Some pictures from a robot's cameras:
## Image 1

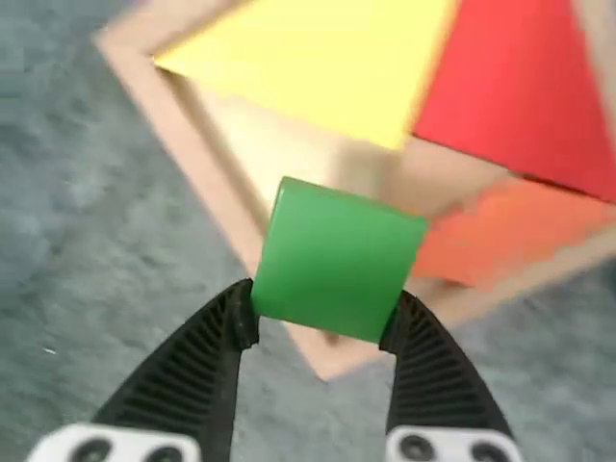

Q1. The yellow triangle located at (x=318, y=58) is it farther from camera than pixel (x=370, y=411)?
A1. no

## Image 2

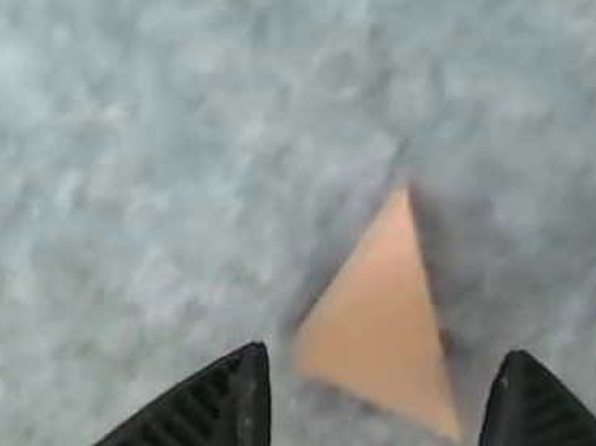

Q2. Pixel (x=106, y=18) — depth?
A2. 0.111 m

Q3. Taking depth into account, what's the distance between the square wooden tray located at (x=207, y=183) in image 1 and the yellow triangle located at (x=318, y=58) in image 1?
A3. 0.049 m

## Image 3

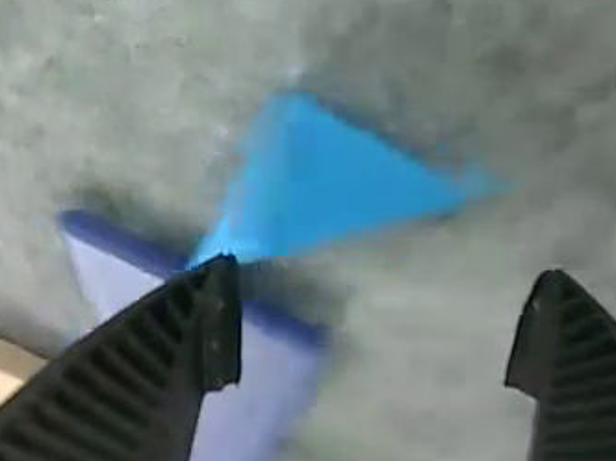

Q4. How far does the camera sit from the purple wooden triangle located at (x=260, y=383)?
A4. 0.147 m

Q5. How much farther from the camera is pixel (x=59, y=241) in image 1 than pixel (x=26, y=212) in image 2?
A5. 0.025 m

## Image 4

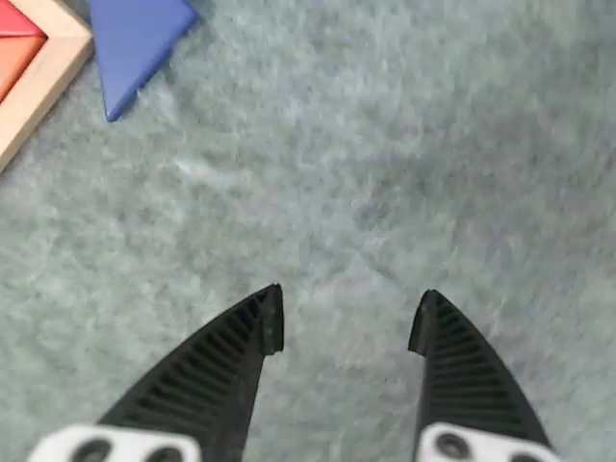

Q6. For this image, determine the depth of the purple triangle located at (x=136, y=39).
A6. 0.146 m

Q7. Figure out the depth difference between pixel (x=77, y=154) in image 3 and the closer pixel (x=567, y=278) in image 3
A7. 0.021 m

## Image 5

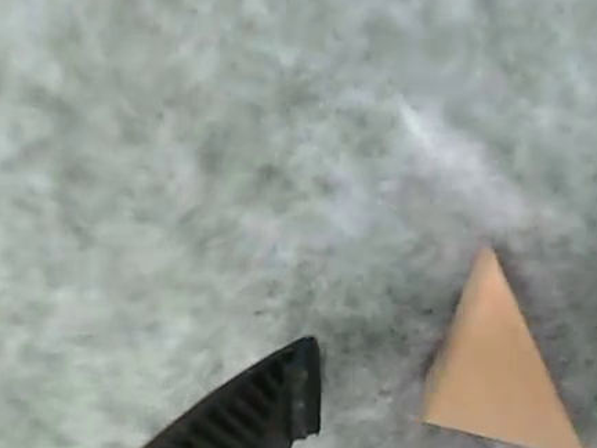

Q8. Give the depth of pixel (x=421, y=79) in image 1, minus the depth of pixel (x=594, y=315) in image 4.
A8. -0.078 m

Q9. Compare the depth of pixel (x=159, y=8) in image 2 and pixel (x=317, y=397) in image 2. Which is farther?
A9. pixel (x=317, y=397) in image 2

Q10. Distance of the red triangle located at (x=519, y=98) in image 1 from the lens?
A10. 0.122 m

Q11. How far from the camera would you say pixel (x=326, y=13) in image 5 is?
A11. 0.099 m

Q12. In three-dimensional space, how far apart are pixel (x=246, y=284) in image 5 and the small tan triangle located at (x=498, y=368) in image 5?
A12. 0.049 m

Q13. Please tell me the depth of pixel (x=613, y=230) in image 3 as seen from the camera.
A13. 0.143 m

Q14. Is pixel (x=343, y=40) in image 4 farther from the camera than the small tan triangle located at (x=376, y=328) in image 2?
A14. yes

